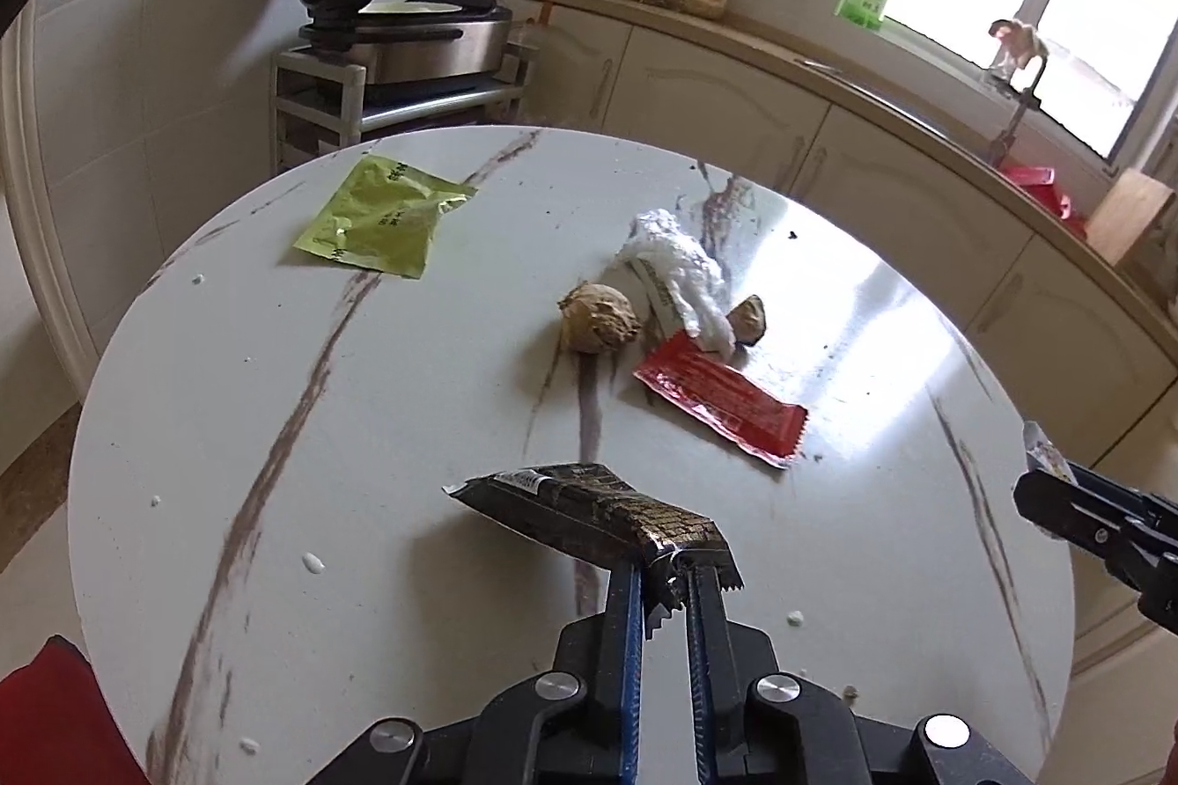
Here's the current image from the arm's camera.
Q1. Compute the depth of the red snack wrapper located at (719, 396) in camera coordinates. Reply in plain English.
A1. The estimated depth of the red snack wrapper located at (719, 396) from the camera is 25.6cm.

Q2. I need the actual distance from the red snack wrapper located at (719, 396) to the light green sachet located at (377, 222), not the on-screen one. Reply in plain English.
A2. The distance of the red snack wrapper located at (719, 396) from the light green sachet located at (377, 222) is about 21.0cm.

